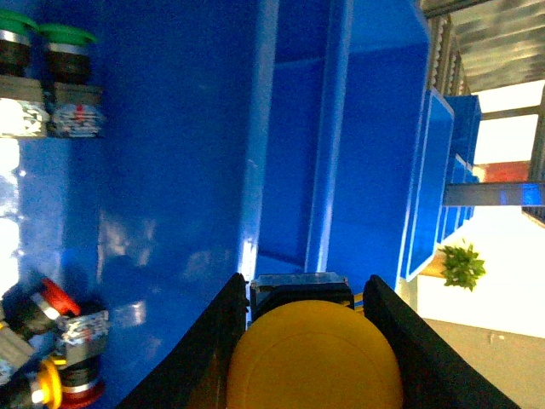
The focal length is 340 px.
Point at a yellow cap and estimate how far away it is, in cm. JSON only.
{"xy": [314, 362], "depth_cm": 6.7}
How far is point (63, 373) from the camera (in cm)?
26.0
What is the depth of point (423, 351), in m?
0.07
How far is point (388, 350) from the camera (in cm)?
7.4
